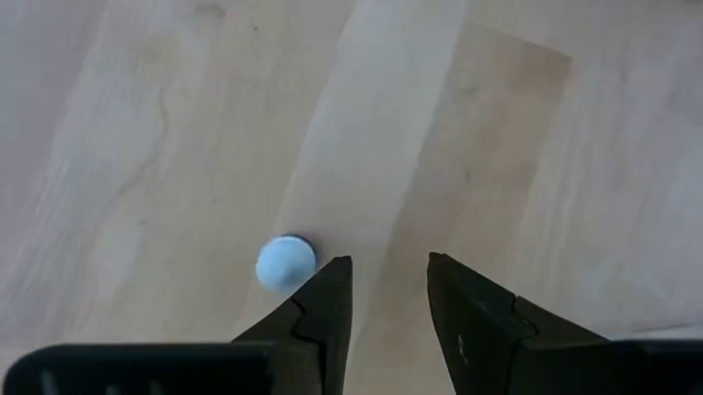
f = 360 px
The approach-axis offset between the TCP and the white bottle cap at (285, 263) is 1.6 centimeters.
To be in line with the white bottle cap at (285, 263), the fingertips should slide 3.5 centimeters to the left.
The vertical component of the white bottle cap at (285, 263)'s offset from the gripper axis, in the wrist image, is 0.9 centimeters down.
